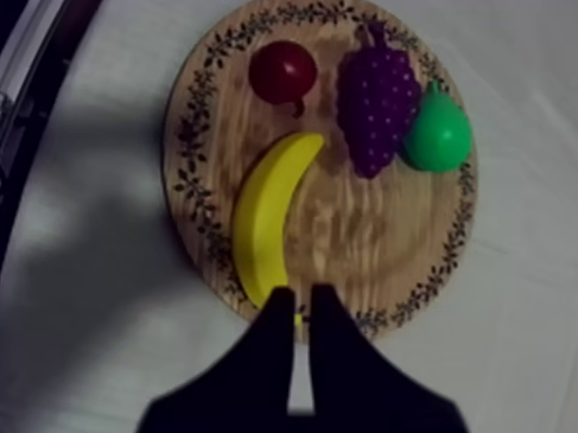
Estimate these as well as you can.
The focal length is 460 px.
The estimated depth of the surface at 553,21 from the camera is 0.531 m.
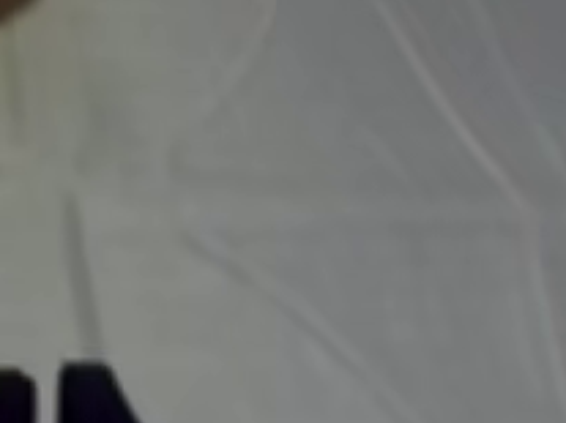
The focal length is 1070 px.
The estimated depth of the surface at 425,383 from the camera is 0.350 m.
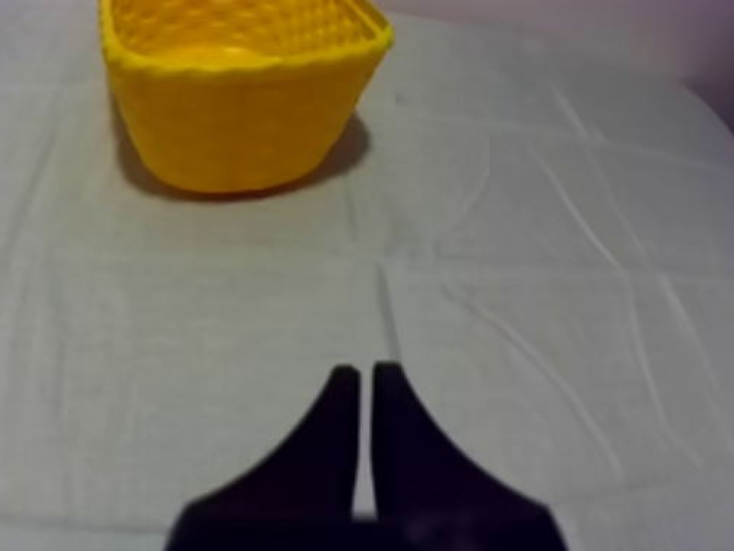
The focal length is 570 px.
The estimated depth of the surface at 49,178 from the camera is 0.332 m.
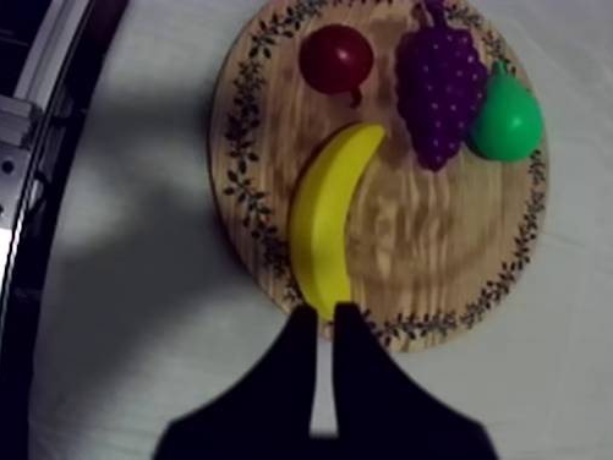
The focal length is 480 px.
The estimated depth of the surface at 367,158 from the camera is 0.312 m.
